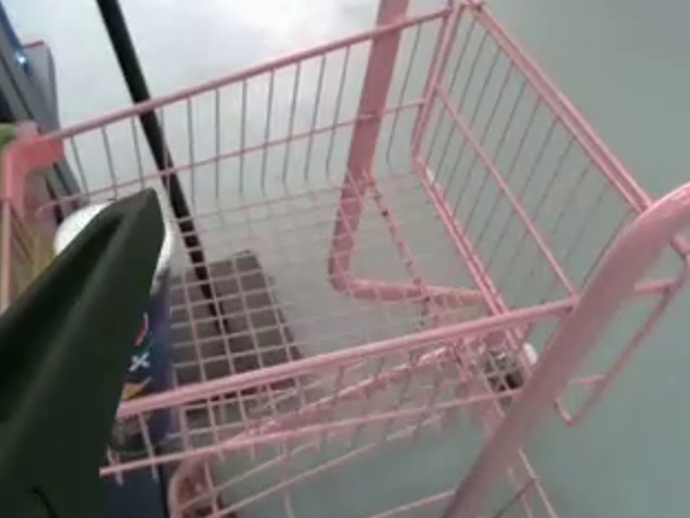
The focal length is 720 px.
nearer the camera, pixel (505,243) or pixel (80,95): pixel (505,243)
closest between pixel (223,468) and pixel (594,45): pixel (223,468)
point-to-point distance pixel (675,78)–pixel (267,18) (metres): 1.14
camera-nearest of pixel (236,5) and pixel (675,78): pixel (675,78)
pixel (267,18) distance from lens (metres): 2.12
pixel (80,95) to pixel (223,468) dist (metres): 1.20
